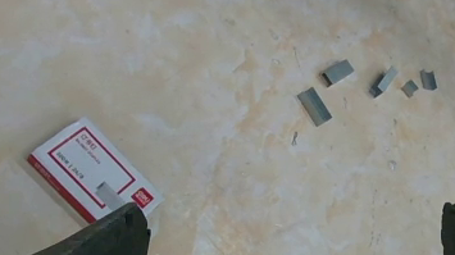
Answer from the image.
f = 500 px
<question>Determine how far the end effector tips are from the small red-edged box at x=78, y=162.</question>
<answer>roughly 17.8 cm</answer>
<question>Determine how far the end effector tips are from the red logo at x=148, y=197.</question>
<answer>roughly 16.8 cm</answer>
